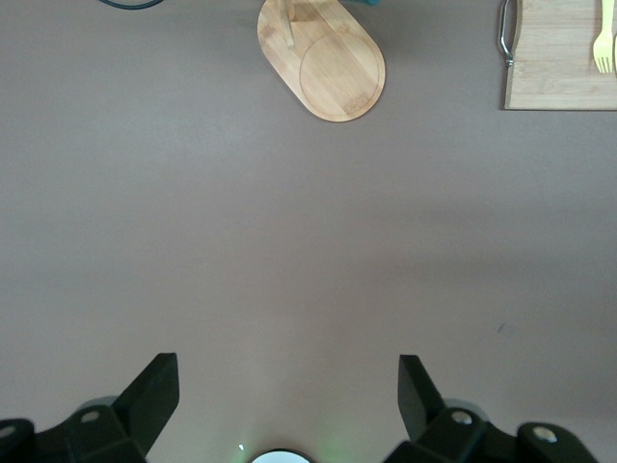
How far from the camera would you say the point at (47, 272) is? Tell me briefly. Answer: In camera coordinates, the point at (47, 272) has a depth of 64.6 centimeters.
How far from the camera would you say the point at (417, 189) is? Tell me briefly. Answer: In camera coordinates, the point at (417, 189) has a depth of 59.9 centimeters.
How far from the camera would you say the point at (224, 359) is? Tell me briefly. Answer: In camera coordinates, the point at (224, 359) has a depth of 66.5 centimeters.
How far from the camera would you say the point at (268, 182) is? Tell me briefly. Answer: In camera coordinates, the point at (268, 182) has a depth of 60.5 centimeters.
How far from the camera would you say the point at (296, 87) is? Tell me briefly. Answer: In camera coordinates, the point at (296, 87) has a depth of 56.9 centimeters.
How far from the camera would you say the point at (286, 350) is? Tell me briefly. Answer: In camera coordinates, the point at (286, 350) has a depth of 65.8 centimeters.
